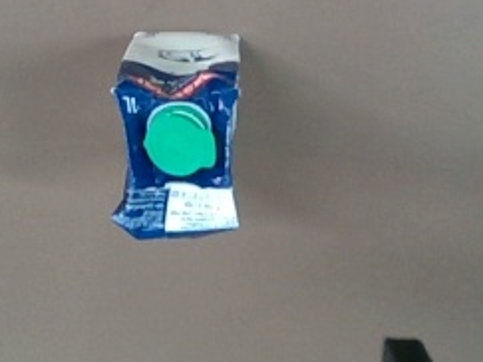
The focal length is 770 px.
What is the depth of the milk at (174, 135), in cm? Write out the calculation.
Physical span ~ 5.2 cm
Endpoints: (126, 135), (233, 135)
Span in the image = 233 - 126 = 107 px
Distance = focal length * physical span / span in the image = 770 * 5.2 / 107 = 37.4 cm
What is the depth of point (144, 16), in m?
0.548
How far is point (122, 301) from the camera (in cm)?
58.7
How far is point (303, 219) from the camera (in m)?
0.572
